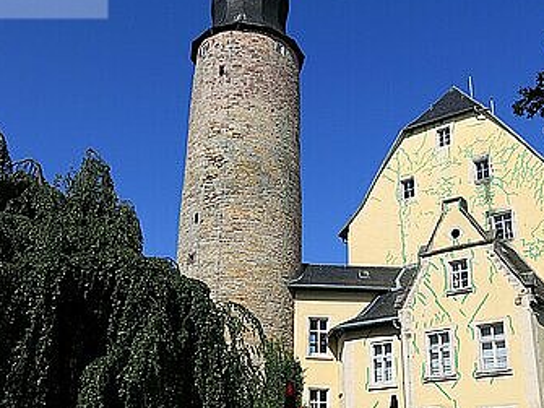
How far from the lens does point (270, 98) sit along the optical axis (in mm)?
30064

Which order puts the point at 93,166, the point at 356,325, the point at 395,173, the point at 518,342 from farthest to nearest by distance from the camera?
the point at 395,173, the point at 356,325, the point at 518,342, the point at 93,166

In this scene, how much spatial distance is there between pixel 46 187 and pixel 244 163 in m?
13.9

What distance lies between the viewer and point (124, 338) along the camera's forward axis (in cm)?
1227

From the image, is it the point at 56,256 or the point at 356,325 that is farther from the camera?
the point at 356,325

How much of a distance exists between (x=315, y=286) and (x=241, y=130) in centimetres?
748

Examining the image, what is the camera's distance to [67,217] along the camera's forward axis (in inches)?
562

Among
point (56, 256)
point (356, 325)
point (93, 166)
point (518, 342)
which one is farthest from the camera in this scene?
point (356, 325)

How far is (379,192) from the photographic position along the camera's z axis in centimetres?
3045

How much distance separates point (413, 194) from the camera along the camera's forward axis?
95.3ft

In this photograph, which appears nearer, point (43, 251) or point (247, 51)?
point (43, 251)

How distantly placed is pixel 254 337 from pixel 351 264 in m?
6.23

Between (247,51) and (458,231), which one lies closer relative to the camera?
(458,231)

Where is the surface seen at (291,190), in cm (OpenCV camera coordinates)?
(86, -56, 2943)

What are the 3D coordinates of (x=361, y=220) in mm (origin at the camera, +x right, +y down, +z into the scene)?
(4078, 737, 30631)

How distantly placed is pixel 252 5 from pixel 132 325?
72.0ft

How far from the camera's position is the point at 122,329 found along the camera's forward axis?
489 inches

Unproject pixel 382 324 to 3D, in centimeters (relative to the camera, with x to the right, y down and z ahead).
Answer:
(391, 426, 2362)

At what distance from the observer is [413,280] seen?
23340mm

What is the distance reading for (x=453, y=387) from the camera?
21019 mm

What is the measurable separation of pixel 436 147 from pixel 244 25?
33.2ft

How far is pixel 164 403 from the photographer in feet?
39.9

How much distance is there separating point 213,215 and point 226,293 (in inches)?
133
